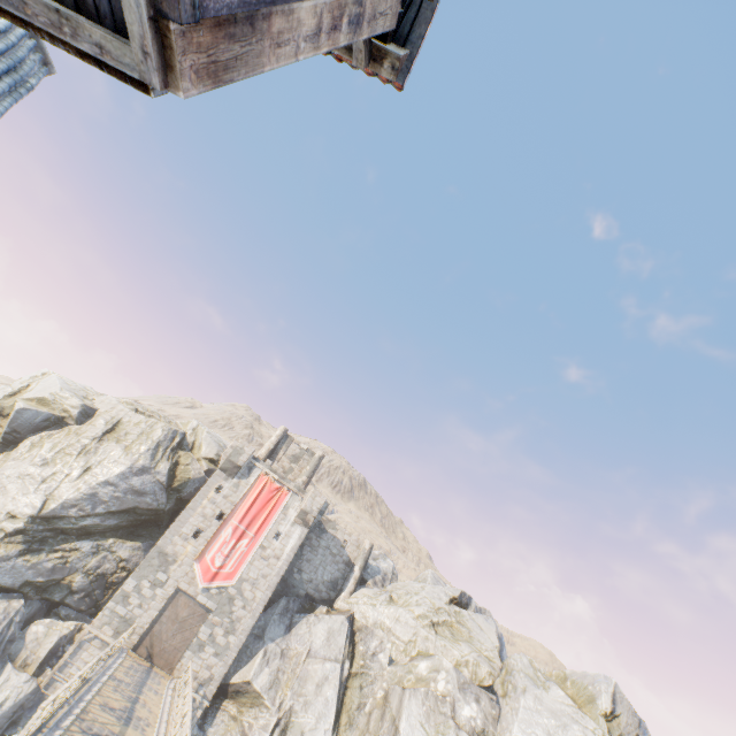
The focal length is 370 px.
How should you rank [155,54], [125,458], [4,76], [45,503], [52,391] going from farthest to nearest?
[52,391] > [125,458] > [45,503] > [4,76] > [155,54]

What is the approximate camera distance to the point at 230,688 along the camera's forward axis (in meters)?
24.6

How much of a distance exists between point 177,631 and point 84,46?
3201cm

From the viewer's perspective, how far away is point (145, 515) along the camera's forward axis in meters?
28.3

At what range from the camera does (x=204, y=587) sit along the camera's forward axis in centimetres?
2628

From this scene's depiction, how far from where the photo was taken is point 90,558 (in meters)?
25.2

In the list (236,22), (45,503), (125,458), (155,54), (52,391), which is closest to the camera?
(155,54)

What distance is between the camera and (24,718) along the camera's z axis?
20281 mm

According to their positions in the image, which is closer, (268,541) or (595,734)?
(595,734)

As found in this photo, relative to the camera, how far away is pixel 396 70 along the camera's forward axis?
406 cm

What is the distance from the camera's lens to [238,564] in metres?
27.6

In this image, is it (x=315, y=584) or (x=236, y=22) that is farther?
(x=315, y=584)

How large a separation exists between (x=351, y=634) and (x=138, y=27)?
1384 inches

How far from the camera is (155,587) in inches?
994

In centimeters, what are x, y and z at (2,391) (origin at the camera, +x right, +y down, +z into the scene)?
(-3097, 200, 3122)

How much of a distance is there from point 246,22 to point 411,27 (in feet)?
9.15

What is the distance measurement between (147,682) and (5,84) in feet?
87.0

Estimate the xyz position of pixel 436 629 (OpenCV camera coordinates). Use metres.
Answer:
(5.48, 20.95, 29.47)

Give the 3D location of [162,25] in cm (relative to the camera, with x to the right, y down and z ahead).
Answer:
(-104, -174, 187)

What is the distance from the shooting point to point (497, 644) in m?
29.5

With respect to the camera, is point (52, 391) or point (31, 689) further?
point (52, 391)

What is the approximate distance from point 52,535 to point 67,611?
508 centimetres

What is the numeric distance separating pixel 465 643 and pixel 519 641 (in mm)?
57295
